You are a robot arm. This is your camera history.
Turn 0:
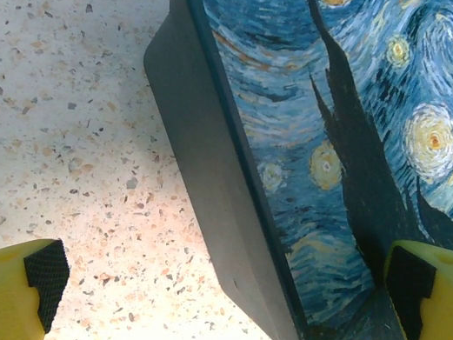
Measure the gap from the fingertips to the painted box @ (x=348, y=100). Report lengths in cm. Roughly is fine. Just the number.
6
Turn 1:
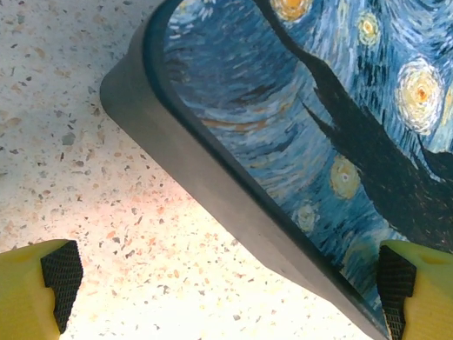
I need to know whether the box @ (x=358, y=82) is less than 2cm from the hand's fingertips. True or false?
false
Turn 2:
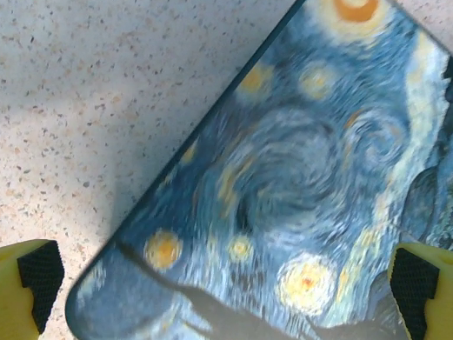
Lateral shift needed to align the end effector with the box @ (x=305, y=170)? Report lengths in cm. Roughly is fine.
right by 3
